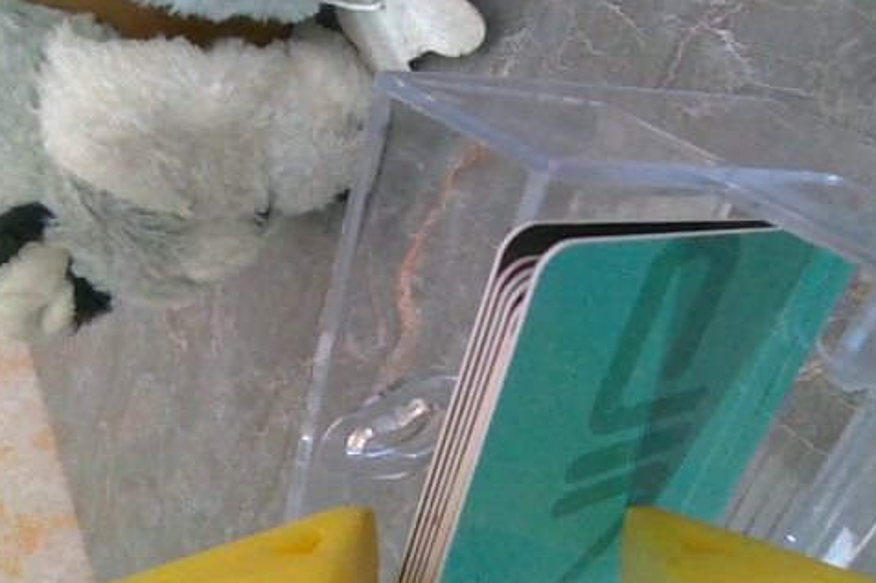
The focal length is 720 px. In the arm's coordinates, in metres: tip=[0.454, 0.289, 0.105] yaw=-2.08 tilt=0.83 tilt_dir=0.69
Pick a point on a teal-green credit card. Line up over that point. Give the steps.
Teal-green credit card: at (656, 355)
Going straight down, the gripper lands at: (499, 542)
Error right in the picture ≈ 0.015 m
Error up in the picture ≈ 0.025 m
Picture right, in the arm's axes = (cos(yaw), sin(yaw)) = (cos(-2.08), sin(-2.08)) = (-0.487, -0.873)
Picture up, in the arm's axes = (-sin(yaw), cos(yaw)) = (0.873, -0.487)
Move = error right * picture right + error up * picture up = 0.015 * (-0.487, -0.873) + 0.025 * (0.873, -0.487) = (0.015, -0.025) m
Goal = tip + move = (0.454, 0.289) + (0.015, -0.025) = (0.469, 0.264) m
Distance to move = sqrt(0.015^2 + (-0.025)^2) = 0.029 m
Already lined up (within 0.02 m)? 0.029 >= 0.02, so no
